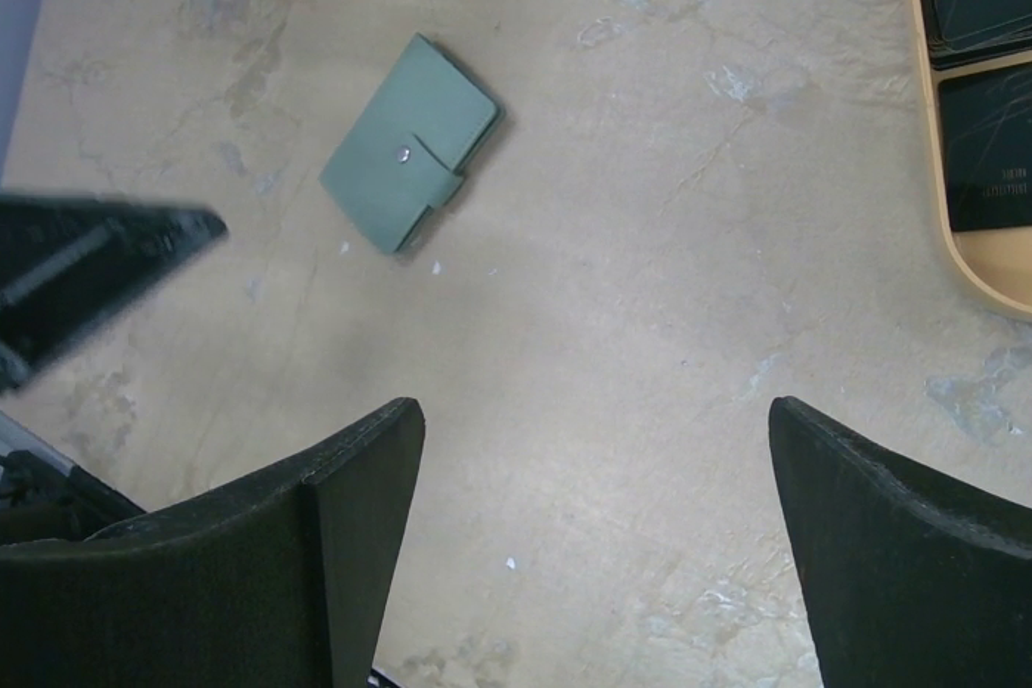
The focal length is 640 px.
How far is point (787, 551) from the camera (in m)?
0.278
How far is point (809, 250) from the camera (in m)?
0.280
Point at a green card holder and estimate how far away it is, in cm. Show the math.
Pixel: (391, 177)
Opposite edges: (357, 227), (463, 73)
Apparent span = √((463 − 357)² + (227 − 73)²) = 187 px
Actual span ≈ 10.5 cm
Depth = focal length × actual span ÷ apparent span = 640 × 10.5 ÷ 187 = 35.9 cm
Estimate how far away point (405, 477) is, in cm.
13.6
